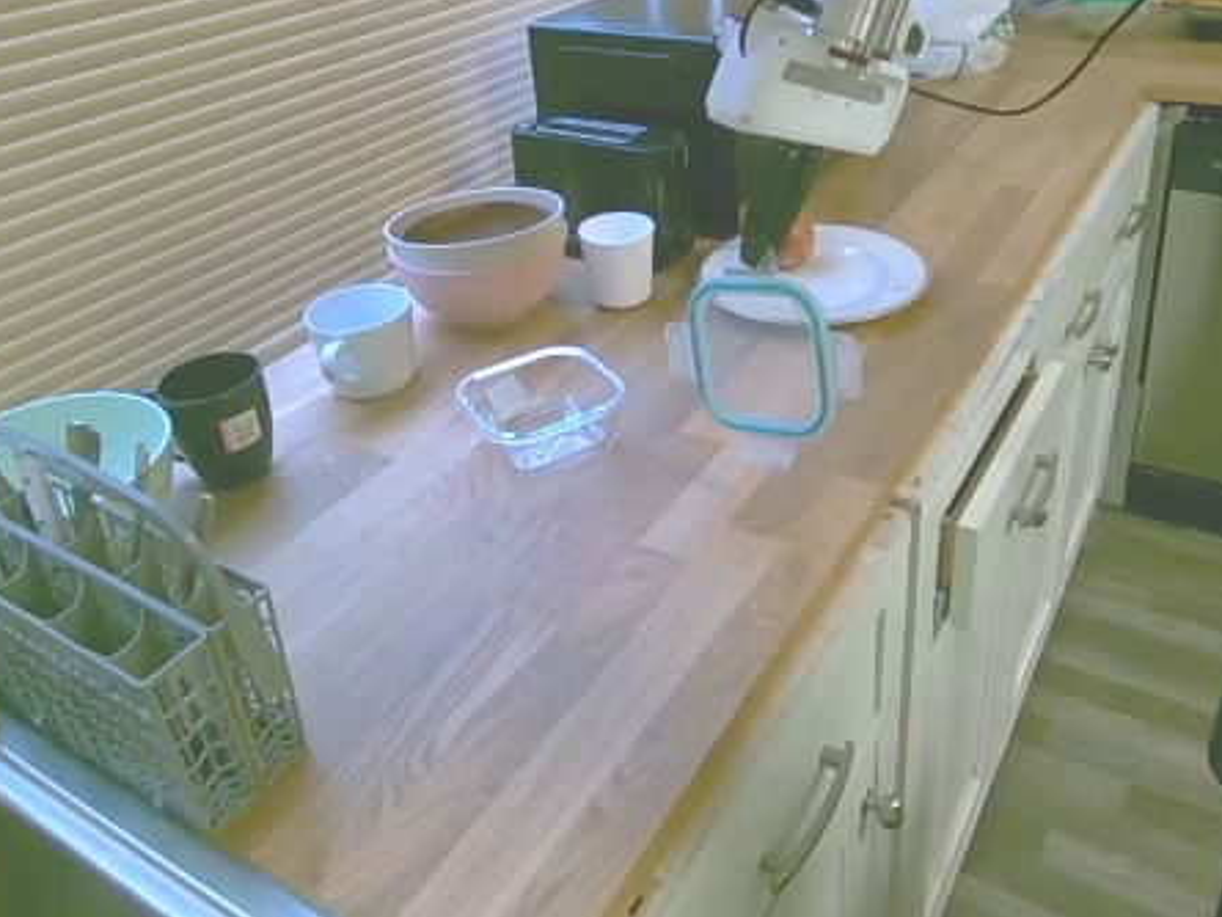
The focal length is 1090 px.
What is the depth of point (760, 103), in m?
0.722
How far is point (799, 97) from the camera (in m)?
0.752
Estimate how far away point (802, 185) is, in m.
0.812
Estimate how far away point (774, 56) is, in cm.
71.3
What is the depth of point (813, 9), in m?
0.742
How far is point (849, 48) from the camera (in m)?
0.757
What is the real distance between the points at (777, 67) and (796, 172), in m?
0.102
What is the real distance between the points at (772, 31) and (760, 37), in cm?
0.8
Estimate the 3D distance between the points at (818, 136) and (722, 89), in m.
0.100
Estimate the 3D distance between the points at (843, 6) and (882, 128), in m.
0.138
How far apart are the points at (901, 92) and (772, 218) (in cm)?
14.8
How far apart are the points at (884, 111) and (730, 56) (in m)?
0.175
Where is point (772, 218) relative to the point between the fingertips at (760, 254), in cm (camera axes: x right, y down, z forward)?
0.6, -2.5, -2.4
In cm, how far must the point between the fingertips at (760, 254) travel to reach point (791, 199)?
5.0
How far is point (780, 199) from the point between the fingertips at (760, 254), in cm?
5.1
